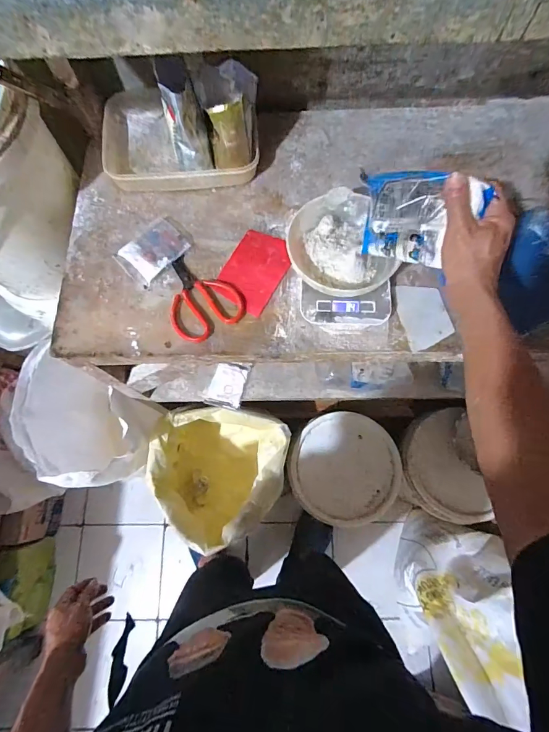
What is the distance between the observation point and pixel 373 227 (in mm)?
495

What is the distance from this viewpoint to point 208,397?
0.921 metres

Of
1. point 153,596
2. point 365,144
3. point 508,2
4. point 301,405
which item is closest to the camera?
point 508,2

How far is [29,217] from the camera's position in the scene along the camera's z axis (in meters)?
0.626

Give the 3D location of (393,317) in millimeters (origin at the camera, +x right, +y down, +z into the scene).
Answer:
(193, -79, 603)

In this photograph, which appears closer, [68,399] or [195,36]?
[195,36]

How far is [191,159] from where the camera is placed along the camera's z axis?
630 millimetres

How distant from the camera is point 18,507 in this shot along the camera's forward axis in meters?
1.175

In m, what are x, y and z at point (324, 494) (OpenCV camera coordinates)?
(0.142, 0.363, 1.048)

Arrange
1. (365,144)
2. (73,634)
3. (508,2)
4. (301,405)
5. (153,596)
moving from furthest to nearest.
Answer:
(153,596) → (301,405) → (365,144) → (73,634) → (508,2)

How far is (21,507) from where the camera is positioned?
117.6 cm

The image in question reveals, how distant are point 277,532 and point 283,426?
56.2 centimetres

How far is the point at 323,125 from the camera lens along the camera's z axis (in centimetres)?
72.1

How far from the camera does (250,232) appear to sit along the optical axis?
0.651 meters

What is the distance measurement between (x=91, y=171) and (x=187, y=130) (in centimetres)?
28.7

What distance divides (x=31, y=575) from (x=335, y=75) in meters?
1.602

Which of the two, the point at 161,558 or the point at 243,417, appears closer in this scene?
the point at 243,417

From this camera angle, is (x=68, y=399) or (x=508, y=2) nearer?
(x=508, y=2)

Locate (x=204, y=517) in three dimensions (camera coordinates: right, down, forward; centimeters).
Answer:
(-19.7, 42.9, 105.5)

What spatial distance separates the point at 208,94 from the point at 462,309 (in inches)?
21.51

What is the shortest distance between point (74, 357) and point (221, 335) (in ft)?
0.774

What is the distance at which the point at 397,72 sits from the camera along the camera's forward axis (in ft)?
2.222

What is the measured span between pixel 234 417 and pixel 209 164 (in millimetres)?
604
